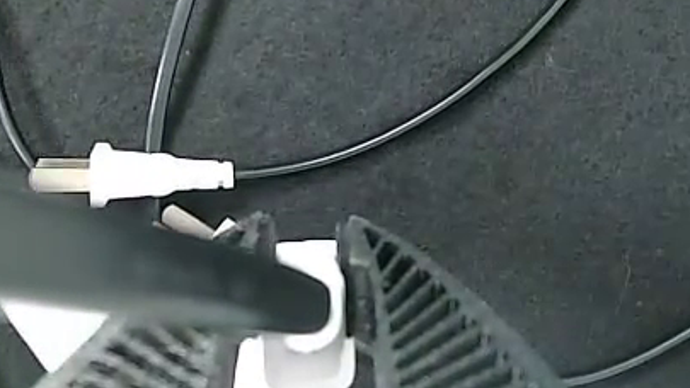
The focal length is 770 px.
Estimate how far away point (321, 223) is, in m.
0.219
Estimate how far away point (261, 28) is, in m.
0.233
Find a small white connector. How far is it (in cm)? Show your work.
Position in the image: (111, 176)
Endpoints: (29, 185), (206, 159)
Span in the image = √((206 − 29)² + (185 − 159)²) = 179 px
Physical span ≈ 4.8 cm
Depth = focal length × physical span ÷ span in the image = 770 × 4.8 ÷ 179 = 20.6 cm
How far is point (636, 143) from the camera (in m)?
0.218
